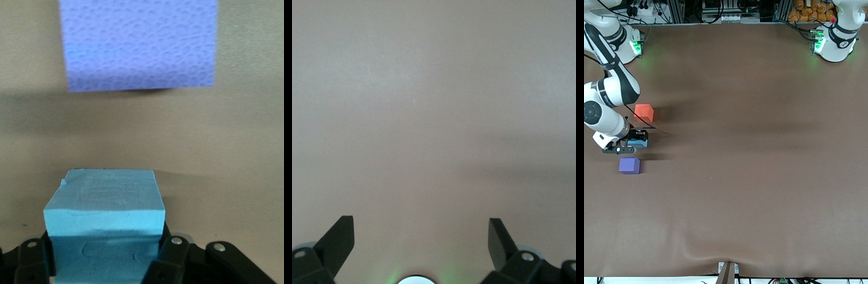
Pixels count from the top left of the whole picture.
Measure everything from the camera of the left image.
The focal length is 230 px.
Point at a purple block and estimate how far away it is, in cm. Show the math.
Location: (139, 44)
Opposite edges: (63, 46), (215, 46)
Span in pixels = 215 - 63 = 152 px
Actual span ≈ 6.2 cm
Distance = focal length * actual span / span in pixels = 230 * 6.2 / 152 = 9.4 cm
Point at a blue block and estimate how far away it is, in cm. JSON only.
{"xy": [104, 221], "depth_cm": 11.3}
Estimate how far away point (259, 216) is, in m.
0.169
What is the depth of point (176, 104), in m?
0.151
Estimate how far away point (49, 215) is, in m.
0.114
